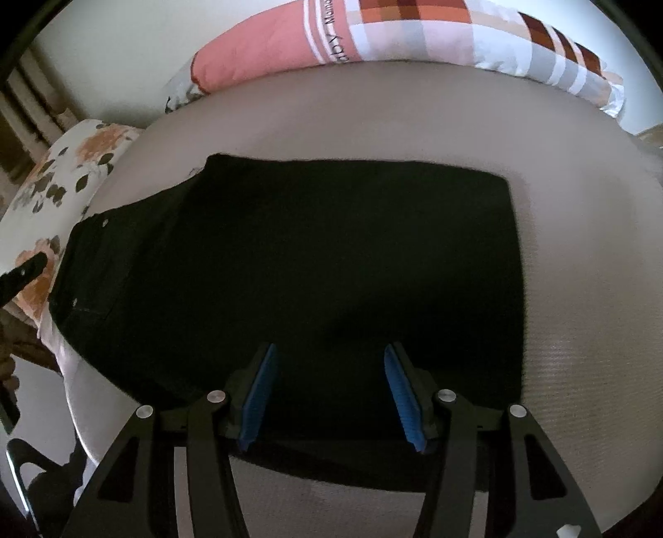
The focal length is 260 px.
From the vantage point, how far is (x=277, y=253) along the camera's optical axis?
6.39 inches

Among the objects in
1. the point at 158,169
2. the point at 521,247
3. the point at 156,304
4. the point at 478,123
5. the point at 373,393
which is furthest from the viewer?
the point at 158,169

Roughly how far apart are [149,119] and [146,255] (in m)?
0.754

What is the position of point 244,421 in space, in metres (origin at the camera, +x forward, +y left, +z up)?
(0.065, 0.025, -0.042)

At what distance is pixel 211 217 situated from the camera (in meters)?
0.194

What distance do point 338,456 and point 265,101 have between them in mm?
430

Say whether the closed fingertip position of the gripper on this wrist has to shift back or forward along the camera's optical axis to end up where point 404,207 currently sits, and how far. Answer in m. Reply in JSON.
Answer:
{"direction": "forward", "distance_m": 0.029}

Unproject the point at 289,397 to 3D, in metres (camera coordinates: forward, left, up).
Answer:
(0.120, 0.020, -0.059)

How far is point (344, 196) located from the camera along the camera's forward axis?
0.564 feet

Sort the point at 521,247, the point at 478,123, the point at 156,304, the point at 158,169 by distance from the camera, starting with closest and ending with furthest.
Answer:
the point at 521,247
the point at 156,304
the point at 478,123
the point at 158,169

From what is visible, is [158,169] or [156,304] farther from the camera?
[158,169]

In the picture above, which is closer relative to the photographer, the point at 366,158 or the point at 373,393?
the point at 373,393

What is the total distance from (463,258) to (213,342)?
15.9cm

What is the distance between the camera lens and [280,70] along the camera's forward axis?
360 millimetres

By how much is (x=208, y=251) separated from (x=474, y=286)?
0.182 meters

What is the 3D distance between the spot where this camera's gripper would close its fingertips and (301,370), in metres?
0.019

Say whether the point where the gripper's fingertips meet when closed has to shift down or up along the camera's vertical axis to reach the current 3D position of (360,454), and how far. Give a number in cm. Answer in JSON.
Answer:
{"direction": "down", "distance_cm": 4.5}

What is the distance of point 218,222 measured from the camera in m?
0.189

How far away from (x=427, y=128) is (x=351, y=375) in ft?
0.758

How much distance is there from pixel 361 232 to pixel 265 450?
0.138 m

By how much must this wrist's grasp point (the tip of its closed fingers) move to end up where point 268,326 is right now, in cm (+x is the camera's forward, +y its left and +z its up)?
(1.2, 3.6, 1.1)

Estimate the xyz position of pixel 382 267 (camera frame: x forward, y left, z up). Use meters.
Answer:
(0.141, -0.030, 0.008)

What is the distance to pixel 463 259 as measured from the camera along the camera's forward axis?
13.3 cm

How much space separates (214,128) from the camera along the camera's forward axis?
0.311m

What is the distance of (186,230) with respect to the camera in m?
0.195

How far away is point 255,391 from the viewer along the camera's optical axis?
0.078 meters
